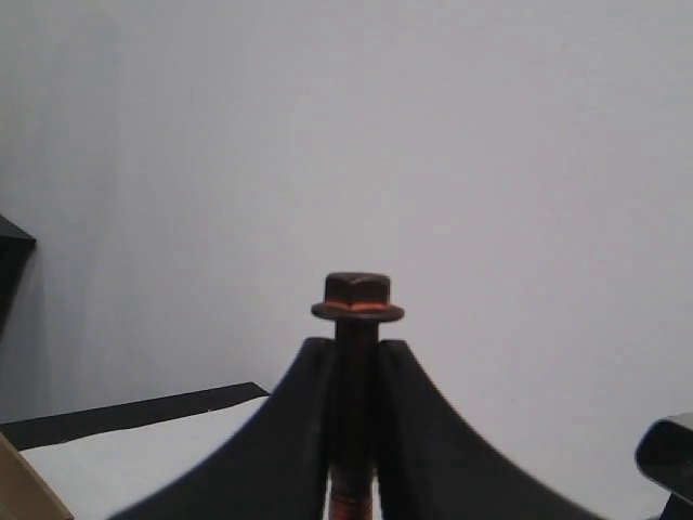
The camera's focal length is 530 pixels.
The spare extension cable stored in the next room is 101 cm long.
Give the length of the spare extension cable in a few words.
101 cm
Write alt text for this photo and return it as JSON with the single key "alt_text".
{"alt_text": "A flanged hex bolt standing upright between dark, blurry gripper fingers, with a plain pale grey background behind it."}
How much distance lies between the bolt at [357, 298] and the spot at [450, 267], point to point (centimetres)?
67.9cm
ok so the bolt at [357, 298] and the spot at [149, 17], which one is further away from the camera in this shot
the spot at [149, 17]
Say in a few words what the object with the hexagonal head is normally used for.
Fastening parts together
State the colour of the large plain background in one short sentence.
The background is pale grey.
